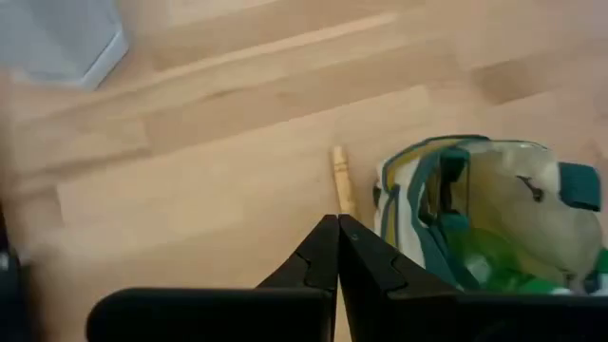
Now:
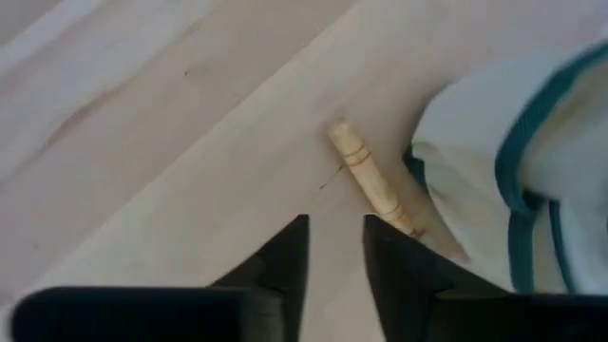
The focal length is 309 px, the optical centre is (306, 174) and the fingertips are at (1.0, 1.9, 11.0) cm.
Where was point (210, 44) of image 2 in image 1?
[294, 86]
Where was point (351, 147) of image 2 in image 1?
[338, 161]
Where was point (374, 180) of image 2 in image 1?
[345, 186]
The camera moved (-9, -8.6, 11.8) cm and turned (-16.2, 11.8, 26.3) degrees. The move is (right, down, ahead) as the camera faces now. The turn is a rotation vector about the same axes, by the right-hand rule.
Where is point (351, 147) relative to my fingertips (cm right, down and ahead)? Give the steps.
Same point in image 1: (338, 161)
Lens distortion: small
Without the rotation = (338, 161) rotated by (16.2, -11.8, -26.3) degrees = (246, 74)
Disparity in x = 246 - 351 = -105 px
Pixels from centre = 246 - 306 = -60 px
Depth = (focal length · move right - pixels from centre · move ahead) / disparity = (309 · (-9) - (-60) · 11.8) / (-105) = (-2781 - (-708)) / (-105) = -2073 / (-105) = 19.7 cm
Right of the camera = (x - centre x) · depth / focal length = (351 - 306) · 19.7 / 309 = 2.9 cm
Down from the camera = (y - centre y) · depth / focal length = (147 - 174) · 19.7 / 309 = -1.7 cm
From the fingertips = (right, down, depth) - fingertips = (2.9, -1.7, 19.7) - (1.0, 1.9, 11.0) = (1.9, -3.6, 8.7) cm
Between the fingers? no
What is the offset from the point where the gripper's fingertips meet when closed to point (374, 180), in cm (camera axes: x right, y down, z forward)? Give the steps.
Same point in image 1: (345, 186)
Lens distortion: small
Without the rotation = (345, 186) rotated by (16.2, -11.8, -26.3) degrees = (264, 95)
Disparity in x = 264 - 374 = -110 px
Pixels from centre = 264 - 306 = -42 px
Depth = (focal length · move right - pixels from centre · move ahead) / disparity = (309 · (-9) - (-42) · 11.8) / (-110) = (-2781 - (-495.6)) / (-110) = -2285.4 / (-110) = 20.8 cm
Right of the camera = (x - centre x) · depth / focal length = (374 - 306) · 20.8 / 309 = 4.6 cm
Down from the camera = (y - centre y) · depth / focal length = (180 - 174) · 20.8 / 309 = 0.4 cm
From the fingertips = (right, down, depth) - fingertips = (4.6, 0.4, 20.8) - (1.0, 1.9, 11.0) = (3.6, -1.5, 9.8) cm
Between the fingers? no
